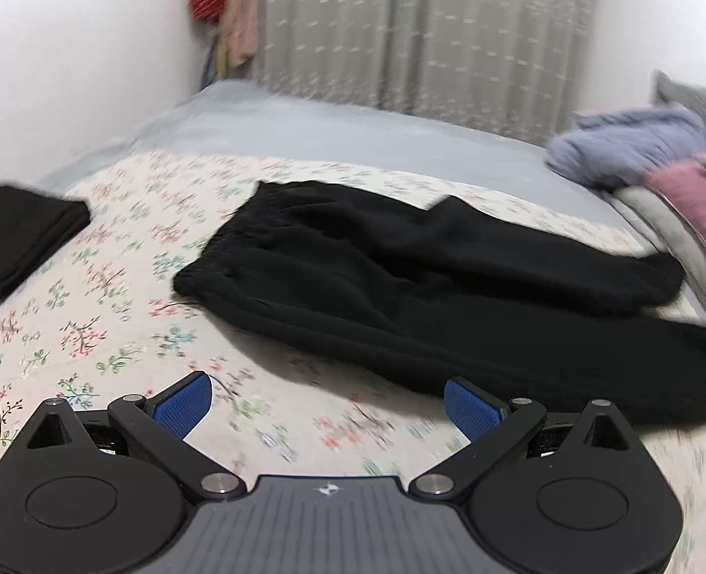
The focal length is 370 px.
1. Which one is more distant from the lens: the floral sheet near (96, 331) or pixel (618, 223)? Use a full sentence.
Of the floral sheet near (96, 331) and pixel (618, 223), the camera is farther from pixel (618, 223).
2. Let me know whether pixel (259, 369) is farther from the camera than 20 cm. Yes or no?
Yes.
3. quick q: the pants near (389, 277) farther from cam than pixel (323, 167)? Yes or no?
No.
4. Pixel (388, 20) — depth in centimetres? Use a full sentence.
Relative to the camera, pixel (388, 20) sits at a depth of 180.4 cm.
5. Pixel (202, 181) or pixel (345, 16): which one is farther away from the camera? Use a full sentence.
Measured from the camera, the farther of pixel (202, 181) and pixel (345, 16) is pixel (345, 16).
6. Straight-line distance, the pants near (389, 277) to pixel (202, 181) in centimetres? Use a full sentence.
Measured point to point, the pants near (389, 277) and pixel (202, 181) are 39.4 cm apart.
